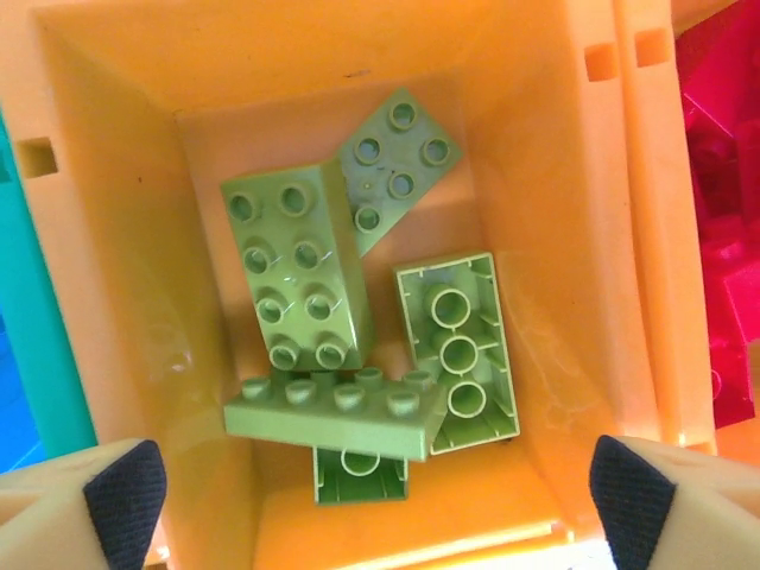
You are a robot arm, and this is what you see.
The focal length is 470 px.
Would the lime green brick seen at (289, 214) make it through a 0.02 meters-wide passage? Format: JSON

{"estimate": false}

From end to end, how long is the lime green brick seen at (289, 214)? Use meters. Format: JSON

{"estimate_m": 0.060}

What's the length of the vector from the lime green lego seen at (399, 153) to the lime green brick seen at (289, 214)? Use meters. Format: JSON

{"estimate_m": 0.044}

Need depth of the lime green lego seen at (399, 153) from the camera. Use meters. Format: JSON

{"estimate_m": 0.152}

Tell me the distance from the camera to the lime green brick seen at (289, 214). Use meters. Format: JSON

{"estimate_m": 0.133}

